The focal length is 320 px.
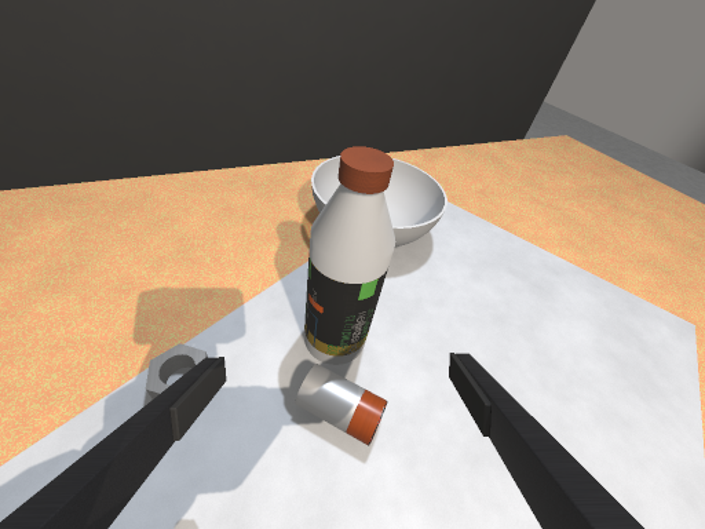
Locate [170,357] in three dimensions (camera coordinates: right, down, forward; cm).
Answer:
(-13.8, 7.0, 24.1)

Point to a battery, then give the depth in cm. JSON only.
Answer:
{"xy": [342, 404], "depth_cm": 22.4}

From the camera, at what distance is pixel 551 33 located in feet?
2.419

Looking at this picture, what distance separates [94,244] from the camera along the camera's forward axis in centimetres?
34.0

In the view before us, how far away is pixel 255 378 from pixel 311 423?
0.193ft

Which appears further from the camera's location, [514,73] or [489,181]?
[514,73]

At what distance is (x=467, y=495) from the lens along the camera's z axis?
22.2cm

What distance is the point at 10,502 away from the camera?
18.7cm

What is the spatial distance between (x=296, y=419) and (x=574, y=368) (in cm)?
26.9

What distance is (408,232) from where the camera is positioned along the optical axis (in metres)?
0.336

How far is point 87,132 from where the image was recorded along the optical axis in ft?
1.550

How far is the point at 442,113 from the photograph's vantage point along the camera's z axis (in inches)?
29.53

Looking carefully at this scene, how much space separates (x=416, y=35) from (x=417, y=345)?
587 mm

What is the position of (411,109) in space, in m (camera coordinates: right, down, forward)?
(0.129, -0.341, 0.702)

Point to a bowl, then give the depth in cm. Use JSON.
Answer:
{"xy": [402, 197], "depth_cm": 44.9}

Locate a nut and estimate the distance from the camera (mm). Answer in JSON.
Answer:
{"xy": [170, 367], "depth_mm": 247}

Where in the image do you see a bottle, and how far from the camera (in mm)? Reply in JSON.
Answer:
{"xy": [349, 258], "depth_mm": 192}

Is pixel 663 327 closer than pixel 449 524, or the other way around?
pixel 449 524

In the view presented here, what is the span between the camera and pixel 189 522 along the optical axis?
0.629 feet

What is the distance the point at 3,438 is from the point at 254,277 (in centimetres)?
20.6

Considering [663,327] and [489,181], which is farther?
[489,181]
